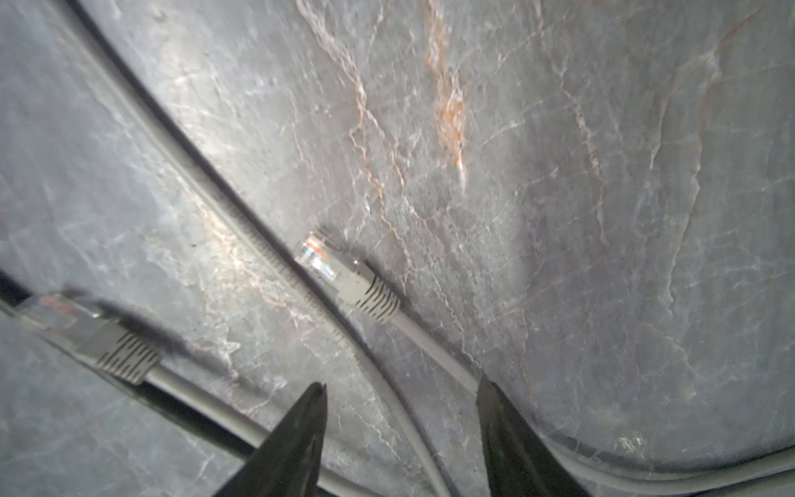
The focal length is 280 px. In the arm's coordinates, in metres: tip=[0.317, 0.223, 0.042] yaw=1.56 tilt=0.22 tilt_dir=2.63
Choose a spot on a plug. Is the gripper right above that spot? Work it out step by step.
Plug: pixel (332, 261)
Going straight down, the gripper lands at: (391, 341)
Error right in the picture ~ -0.021 m
Error up in the picture ~ 0.038 m
Picture right, in the arm's axes = (cos(yaw), sin(yaw)) = (cos(1.56), sin(1.56)) = (0.011, 1.000)
Picture up, in the arm's axes = (-sin(yaw), cos(yaw)) = (-1.000, 0.011)
Move = error right * picture right + error up * picture up = -0.021 * (0.011, 1.000) + 0.038 * (-1.000, 0.011) = (-0.038, -0.021) m
Target = tip + move = (0.317, 0.223) + (-0.038, -0.021) = (0.279, 0.202) m
Length of the move = sqrt((-0.038)**2 + (-0.021)**2) = 0.043 m
Lined up (within 0.02 m)? 0.043 >= 0.02, so no
